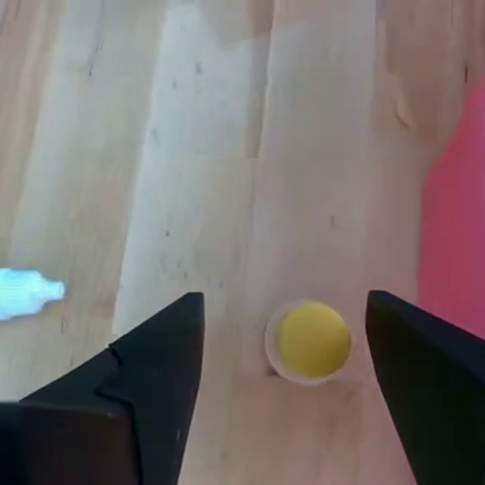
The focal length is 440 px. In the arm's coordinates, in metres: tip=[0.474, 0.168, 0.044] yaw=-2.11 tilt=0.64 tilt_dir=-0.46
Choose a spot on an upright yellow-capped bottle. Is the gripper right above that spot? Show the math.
Upright yellow-capped bottle: at (310, 340)
Where the gripper would land: (296, 314)
Error right in the picture ≈ 0.002 m
Error up in the picture ≈ -0.007 m
Picture right, in the arm's axes = (cos(yaw), sin(yaw)) = (cos(-2.11), sin(-2.11)) = (-0.513, -0.858)
Picture up, in the arm's axes = (-sin(yaw), cos(yaw)) = (0.858, -0.513)
Move = error right × picture right + error up × picture up = 0.002 × (-0.513, -0.858) + (-0.007) × (0.858, -0.513) = (-0.007, 0.002) m
Target = tip + move = (0.474, 0.168) + (-0.007, 0.002) = (0.467, 0.170) m
Length of the move = √((-0.007)² + 0.002²) = 0.007 m
Lined up (within 0.02 m)? 0.007 < 0.02, so yes
